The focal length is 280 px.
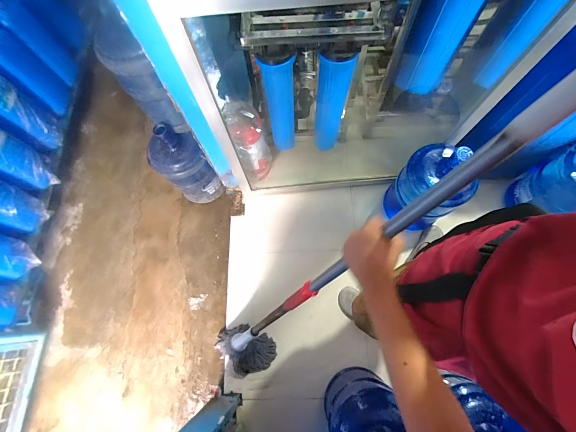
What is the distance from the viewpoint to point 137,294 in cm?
129.3

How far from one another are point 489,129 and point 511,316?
1061 mm

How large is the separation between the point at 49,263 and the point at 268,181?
1.117 metres

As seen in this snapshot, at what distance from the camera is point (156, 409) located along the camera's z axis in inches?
45.31

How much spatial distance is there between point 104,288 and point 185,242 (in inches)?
16.19

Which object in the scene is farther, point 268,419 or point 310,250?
point 310,250

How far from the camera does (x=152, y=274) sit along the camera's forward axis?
1312 mm

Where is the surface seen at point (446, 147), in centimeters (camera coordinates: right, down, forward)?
(58.2, -25.1, 103.2)

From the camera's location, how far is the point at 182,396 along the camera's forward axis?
115.1 centimetres

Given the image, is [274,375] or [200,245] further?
[200,245]

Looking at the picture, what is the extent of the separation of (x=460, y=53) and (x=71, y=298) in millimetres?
2259

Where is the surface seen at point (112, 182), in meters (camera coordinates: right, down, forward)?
(-0.914, -0.175, 1.468)

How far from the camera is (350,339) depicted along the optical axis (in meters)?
1.150

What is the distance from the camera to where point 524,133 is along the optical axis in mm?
272

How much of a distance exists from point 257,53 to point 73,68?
46.66 inches

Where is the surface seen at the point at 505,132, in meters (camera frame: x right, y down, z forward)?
(0.216, -0.083, 0.280)

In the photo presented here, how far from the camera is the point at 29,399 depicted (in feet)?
3.728

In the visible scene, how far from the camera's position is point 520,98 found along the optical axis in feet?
3.149

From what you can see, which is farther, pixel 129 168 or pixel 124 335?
pixel 129 168

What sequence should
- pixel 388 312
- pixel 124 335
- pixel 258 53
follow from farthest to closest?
1. pixel 124 335
2. pixel 258 53
3. pixel 388 312

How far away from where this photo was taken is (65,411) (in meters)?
1.148

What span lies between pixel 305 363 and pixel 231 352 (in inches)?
12.09

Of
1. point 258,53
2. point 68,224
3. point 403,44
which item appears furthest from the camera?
point 68,224
